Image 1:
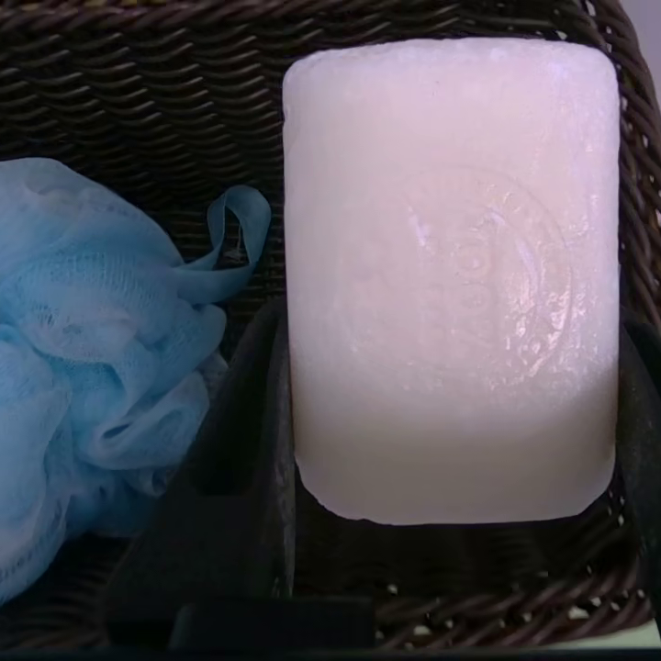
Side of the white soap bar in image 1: right.
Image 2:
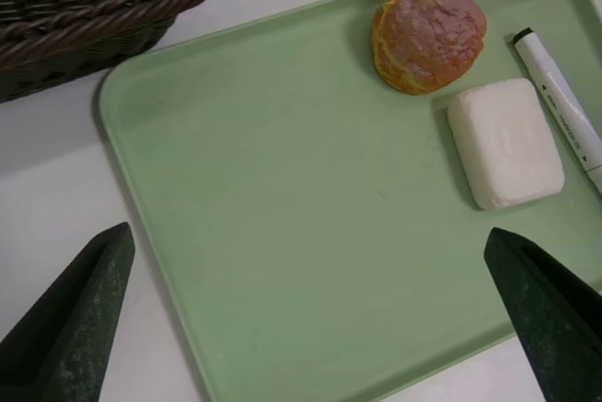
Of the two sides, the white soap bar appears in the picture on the right.
